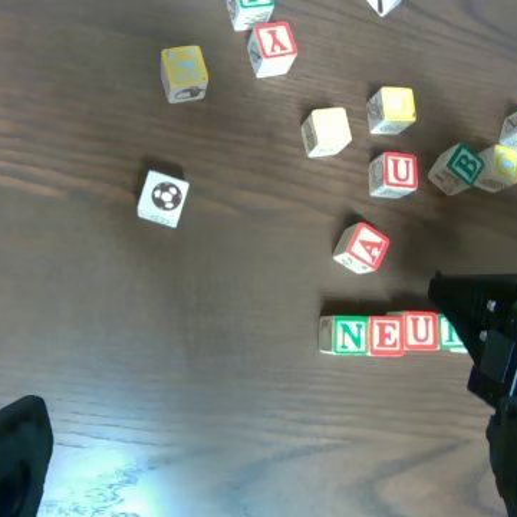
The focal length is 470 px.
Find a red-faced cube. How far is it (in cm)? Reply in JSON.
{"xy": [395, 167], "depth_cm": 38.9}
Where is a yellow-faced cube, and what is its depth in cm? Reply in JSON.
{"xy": [392, 105], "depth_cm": 39.6}
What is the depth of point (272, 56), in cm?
37.6
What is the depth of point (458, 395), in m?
0.407
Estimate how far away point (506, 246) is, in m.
0.441
